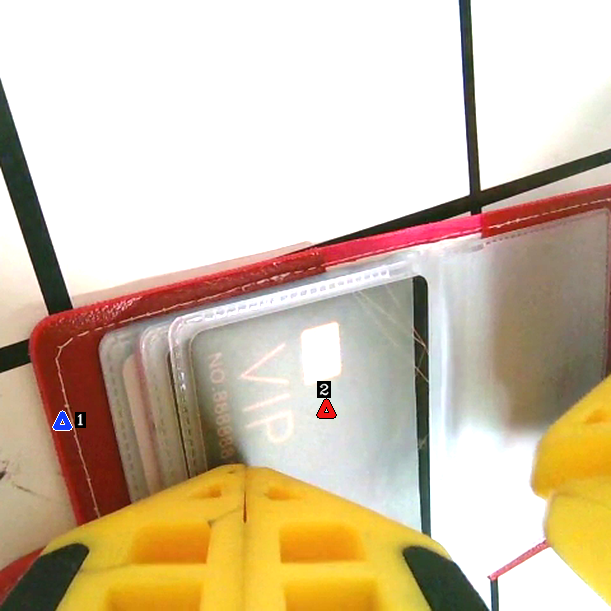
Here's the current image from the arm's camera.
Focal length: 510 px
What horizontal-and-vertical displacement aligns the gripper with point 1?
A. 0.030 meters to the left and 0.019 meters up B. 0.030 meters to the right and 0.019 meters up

A

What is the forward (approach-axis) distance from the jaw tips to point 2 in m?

0.012 meters

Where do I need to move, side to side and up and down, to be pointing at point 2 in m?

0.017 meters to the right and 0.010 meters up

